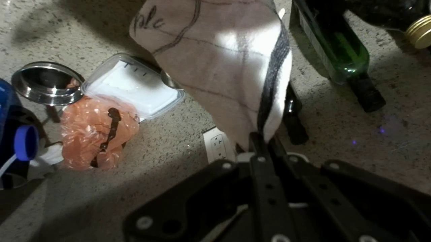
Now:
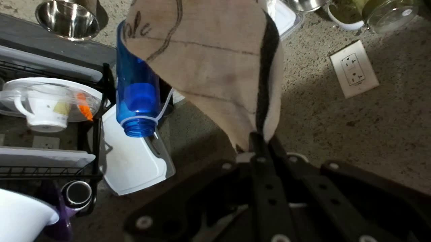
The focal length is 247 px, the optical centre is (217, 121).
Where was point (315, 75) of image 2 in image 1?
[190, 151]
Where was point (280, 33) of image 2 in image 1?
[166, 104]
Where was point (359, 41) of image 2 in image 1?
hidden
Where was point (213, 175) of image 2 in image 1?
on the gripper
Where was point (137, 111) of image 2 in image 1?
out of view
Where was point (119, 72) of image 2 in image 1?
out of view
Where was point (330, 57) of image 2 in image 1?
[203, 134]
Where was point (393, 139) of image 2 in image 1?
hidden
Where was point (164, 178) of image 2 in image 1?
out of view
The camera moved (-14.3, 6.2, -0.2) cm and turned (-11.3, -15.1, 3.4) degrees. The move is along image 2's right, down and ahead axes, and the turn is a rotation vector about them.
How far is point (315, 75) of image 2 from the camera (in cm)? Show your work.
Match in image 1: (190, 151)
Lens distortion: small
Corrected for the turn = (190, 151) rotated by (11.3, 15.1, -3.4) degrees = (256, 101)
Disparity in x = 256 - 315 = -59 px
Pixels from centre = 256 - 217 = 39 px
Depth = (focal length * move right - pixels from centre * move ahead) / disparity = (247 * (-14.3) - 39 * (-0.2)) / (-59) = (-3532.1 - (-7.8)) / (-59) = -3524.3 / (-59) = 59.7 cm
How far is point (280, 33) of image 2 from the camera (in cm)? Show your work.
Match in image 1: (166, 104)
Lens distortion: small
Corrected for the turn = (166, 104) rotated by (11.3, 15.1, -3.4) degrees = (229, 56)
Disparity in x = 229 - 280 = -51 px
Pixels from centre = 229 - 217 = 12 px
Depth = (focal length * move right - pixels from centre * move ahead) / disparity = (247 * (-14.3) - 12 * (-0.2)) / (-51) = (-3532.1 - (-2.4)) / (-51) = -3529.7 / (-51) = 69.2 cm
